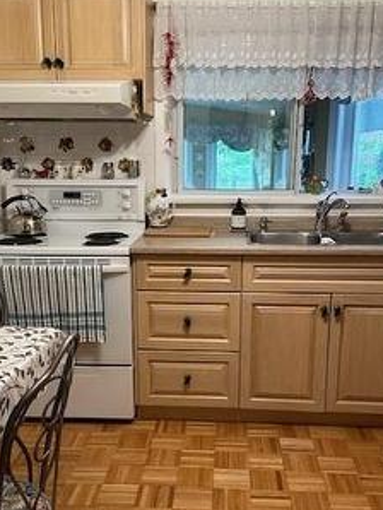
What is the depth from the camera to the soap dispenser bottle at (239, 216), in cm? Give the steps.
Edge pixels: (238, 198), (238, 231)
Actual size across the view: about 18.1 cm
Apparent size = 231 - 198 = 33 px
Focal length: about 580 px
Distance = focal length * actual size / apparent size = 580 * 18.1 / 33 = 318.1 cm
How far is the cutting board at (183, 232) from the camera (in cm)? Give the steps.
Edge pixels: (144, 232), (213, 232)
Actual size across the view: about 36.4 cm
Apparent size = 213 - 144 = 69 px
Distance = focal length * actual size / apparent size = 580 * 36.4 / 69 = 306.0 cm
